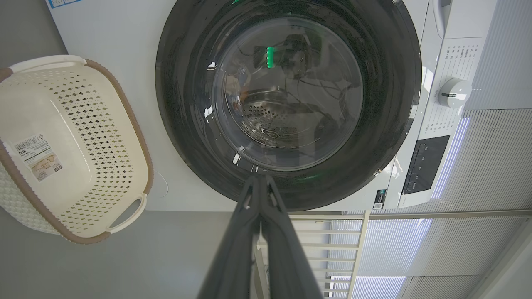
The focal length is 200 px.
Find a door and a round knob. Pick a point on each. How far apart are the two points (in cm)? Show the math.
Door: pixel (187, 136), depth ~ 39.4 cm
Round knob: pixel (455, 91), depth ~ 33.8 cm
Offset in the image plane ~ 48.8 cm
Depth offset = 39.4 - 33.8 = 5.6 cm
Straight-line distance = sqrt(offset in the image plane**2 + depth offset**2) = sqrt(48.8**2 + 5.6**2) = 49.1 cm
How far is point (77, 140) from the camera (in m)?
0.414
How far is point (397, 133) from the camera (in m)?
0.348
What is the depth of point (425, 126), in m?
0.381
